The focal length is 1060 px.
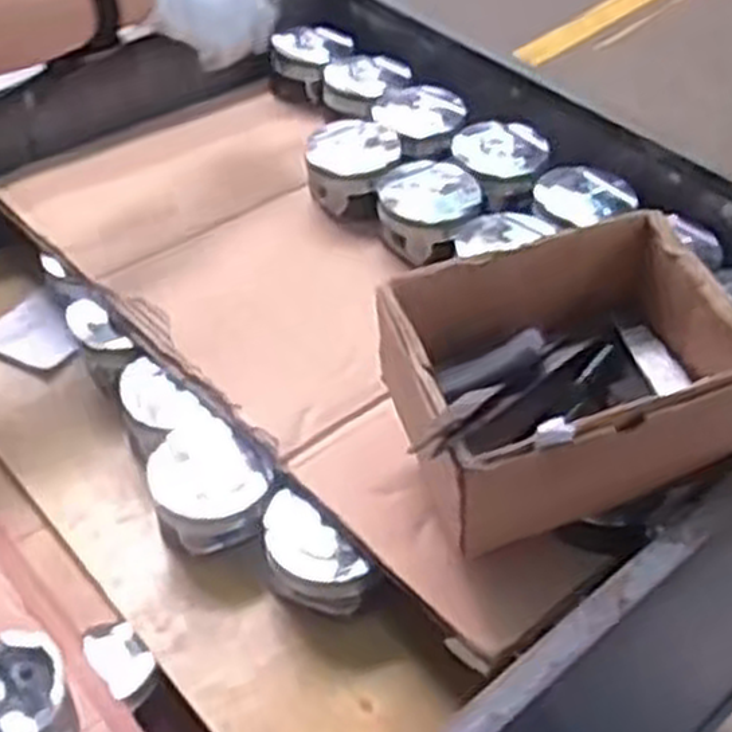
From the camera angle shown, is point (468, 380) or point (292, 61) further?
point (292, 61)

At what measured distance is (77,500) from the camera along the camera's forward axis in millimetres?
791

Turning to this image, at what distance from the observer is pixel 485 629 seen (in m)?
0.664

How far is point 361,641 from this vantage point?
727 mm

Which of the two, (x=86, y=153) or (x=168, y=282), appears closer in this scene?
(x=168, y=282)

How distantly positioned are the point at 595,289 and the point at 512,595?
0.671ft

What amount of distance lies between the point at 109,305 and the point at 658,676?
58.6 centimetres

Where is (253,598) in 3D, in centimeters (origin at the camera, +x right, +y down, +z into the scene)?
(-7.7, 15.8, 75.0)

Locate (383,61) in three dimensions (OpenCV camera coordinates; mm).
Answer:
(17, -298, 1019)

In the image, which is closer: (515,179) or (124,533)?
(124,533)

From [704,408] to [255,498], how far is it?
313 millimetres

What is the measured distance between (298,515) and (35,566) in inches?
7.63

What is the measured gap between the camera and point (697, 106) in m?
1.861

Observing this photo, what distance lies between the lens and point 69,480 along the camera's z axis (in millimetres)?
806

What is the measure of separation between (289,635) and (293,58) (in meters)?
0.589

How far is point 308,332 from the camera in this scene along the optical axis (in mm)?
849

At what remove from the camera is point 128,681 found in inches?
28.01

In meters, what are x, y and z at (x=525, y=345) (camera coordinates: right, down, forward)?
(0.093, -0.012, 0.617)

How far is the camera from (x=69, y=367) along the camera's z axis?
2.920 ft

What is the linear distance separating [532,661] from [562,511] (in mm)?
94

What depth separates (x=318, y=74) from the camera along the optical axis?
102.5cm

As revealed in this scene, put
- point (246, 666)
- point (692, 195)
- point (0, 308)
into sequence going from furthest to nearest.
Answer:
1. point (0, 308)
2. point (692, 195)
3. point (246, 666)

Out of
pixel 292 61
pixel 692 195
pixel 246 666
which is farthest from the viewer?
pixel 292 61
